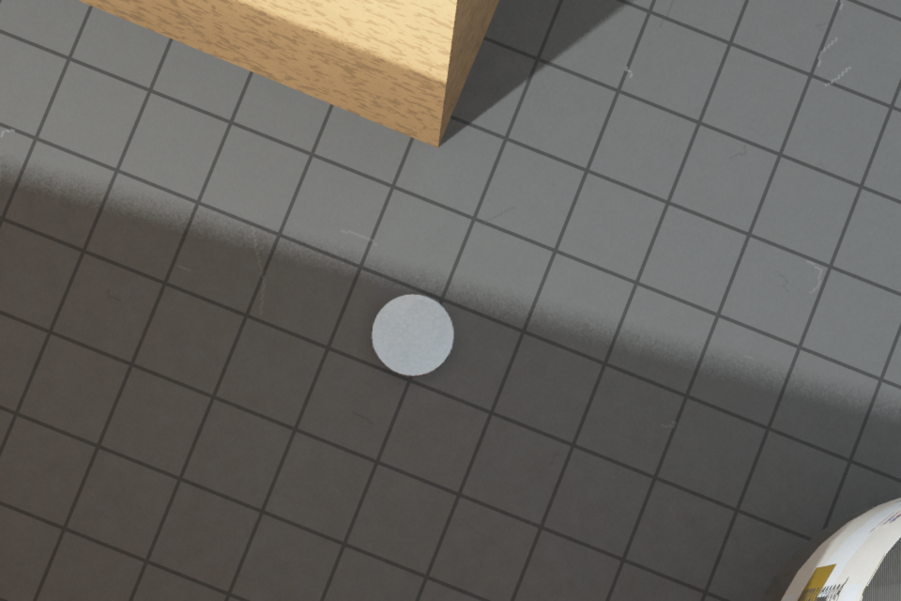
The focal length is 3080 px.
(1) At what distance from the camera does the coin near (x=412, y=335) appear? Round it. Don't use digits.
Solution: Seventy-one centimetres.
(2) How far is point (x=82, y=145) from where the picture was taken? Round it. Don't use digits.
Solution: Seventy-two centimetres.
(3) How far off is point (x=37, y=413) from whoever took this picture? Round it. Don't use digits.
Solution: Seventy-one centimetres.
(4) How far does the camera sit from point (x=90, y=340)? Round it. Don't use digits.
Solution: Seventy-one centimetres.
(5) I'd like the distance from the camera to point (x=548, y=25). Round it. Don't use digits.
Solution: Seventy-two centimetres.
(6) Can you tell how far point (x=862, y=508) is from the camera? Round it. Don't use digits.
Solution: Seventy-one centimetres.
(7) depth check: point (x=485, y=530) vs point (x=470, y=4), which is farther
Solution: Point (x=485, y=530).
